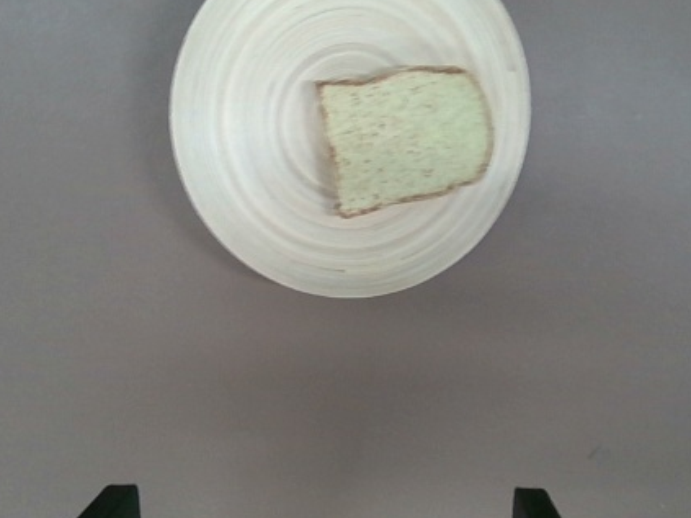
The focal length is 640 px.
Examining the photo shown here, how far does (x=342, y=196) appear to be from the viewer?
557 millimetres

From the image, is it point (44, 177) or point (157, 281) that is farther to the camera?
point (157, 281)

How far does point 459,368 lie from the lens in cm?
65.5

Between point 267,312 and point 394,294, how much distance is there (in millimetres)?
125

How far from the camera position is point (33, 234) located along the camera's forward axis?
545 mm

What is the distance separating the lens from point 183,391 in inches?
23.87

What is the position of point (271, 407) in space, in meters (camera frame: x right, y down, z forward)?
(-0.073, 0.148, 0.627)

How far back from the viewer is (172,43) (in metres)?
0.531

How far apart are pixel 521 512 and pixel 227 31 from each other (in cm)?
45.1

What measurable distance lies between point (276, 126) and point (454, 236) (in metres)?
0.184

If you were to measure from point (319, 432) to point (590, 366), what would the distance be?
0.999ft

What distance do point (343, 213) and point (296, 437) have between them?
24.1 cm

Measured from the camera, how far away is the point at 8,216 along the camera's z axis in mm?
538

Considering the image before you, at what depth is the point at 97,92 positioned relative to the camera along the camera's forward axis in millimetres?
528

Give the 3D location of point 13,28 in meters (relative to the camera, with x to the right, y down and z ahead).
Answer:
(-0.257, -0.178, 0.504)

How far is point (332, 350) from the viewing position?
62.5 cm

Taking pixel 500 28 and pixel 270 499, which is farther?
pixel 270 499

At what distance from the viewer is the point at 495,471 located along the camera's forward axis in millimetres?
697

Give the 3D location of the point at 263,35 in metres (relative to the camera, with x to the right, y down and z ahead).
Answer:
(-0.066, -0.180, 0.519)

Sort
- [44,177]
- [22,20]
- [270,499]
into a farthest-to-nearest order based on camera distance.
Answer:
[270,499], [44,177], [22,20]

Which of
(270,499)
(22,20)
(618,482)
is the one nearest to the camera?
(22,20)

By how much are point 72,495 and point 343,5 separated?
519 millimetres

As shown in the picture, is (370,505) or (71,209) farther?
(370,505)
